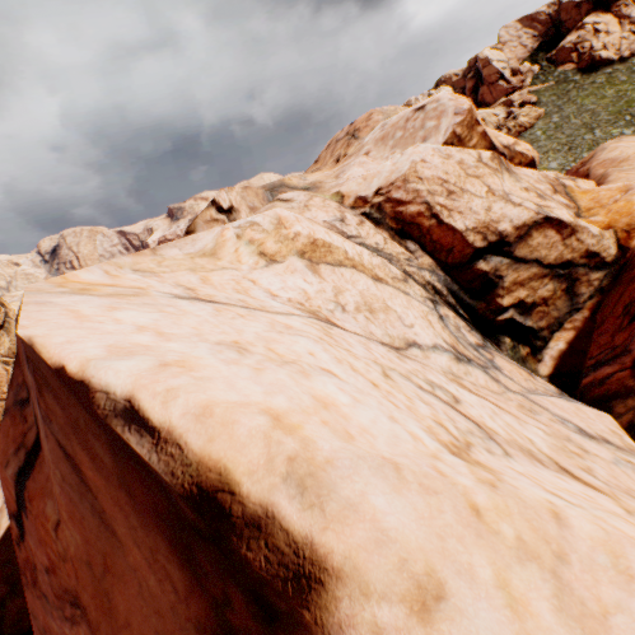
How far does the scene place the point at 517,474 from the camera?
175 inches

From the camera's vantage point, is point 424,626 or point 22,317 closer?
point 424,626

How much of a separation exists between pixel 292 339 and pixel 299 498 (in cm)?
273

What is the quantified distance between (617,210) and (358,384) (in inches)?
616

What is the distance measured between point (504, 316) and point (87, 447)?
13930 millimetres

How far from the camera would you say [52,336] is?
316cm

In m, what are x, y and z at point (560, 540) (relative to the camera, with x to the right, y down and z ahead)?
(1.76, 1.60, 3.28)

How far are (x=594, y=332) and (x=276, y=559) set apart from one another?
14.2 metres

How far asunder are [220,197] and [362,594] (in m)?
18.1

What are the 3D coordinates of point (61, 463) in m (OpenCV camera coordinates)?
(-2.29, 1.29, 3.59)

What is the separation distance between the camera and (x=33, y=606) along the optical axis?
5791 mm

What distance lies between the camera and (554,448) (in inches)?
269

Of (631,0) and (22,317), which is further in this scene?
(631,0)

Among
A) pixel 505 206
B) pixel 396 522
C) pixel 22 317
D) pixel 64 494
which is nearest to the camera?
pixel 396 522

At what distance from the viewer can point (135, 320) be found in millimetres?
4112

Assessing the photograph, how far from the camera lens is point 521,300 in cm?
1448

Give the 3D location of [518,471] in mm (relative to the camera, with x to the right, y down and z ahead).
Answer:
(2092, 1590, 4623)

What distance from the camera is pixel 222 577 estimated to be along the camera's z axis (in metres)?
2.56

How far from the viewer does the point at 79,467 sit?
3.38 m

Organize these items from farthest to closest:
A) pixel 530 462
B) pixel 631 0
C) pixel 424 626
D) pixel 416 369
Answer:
pixel 631 0 → pixel 416 369 → pixel 530 462 → pixel 424 626

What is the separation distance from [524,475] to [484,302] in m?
10.7

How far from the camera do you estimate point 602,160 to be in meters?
23.7

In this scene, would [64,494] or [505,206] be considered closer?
[64,494]
